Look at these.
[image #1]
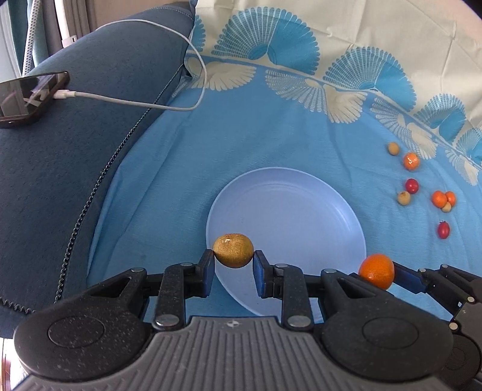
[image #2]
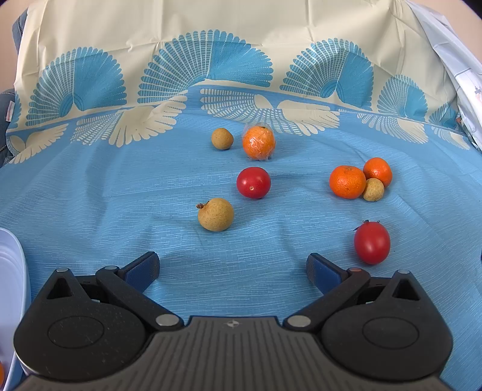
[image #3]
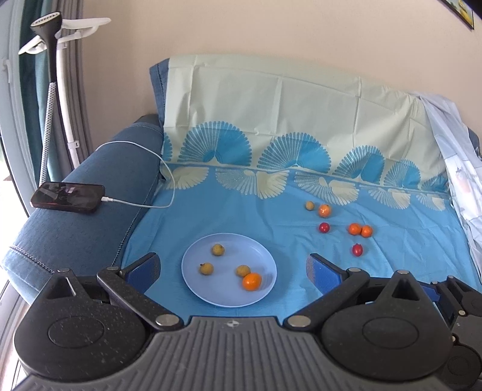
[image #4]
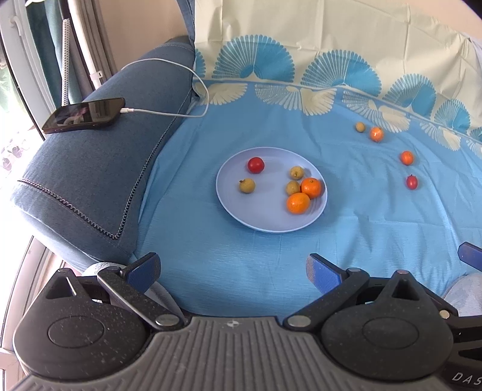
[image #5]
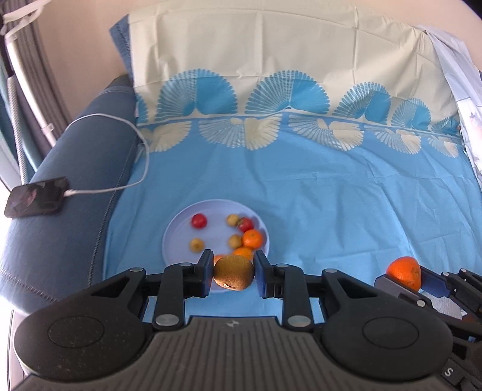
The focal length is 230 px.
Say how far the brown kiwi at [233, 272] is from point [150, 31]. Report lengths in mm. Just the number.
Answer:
684
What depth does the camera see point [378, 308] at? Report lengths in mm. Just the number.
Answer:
59
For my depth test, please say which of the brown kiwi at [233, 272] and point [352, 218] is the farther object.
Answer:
point [352, 218]
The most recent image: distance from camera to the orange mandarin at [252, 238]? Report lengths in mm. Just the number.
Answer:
396
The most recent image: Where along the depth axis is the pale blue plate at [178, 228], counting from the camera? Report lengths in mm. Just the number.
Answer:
431
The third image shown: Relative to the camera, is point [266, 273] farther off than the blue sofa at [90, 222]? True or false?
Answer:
true
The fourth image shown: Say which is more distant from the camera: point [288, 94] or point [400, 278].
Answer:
point [288, 94]
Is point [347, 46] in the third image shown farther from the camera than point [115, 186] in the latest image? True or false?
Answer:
true
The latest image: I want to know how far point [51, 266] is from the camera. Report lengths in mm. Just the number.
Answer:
250
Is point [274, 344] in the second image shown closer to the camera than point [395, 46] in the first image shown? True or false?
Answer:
true
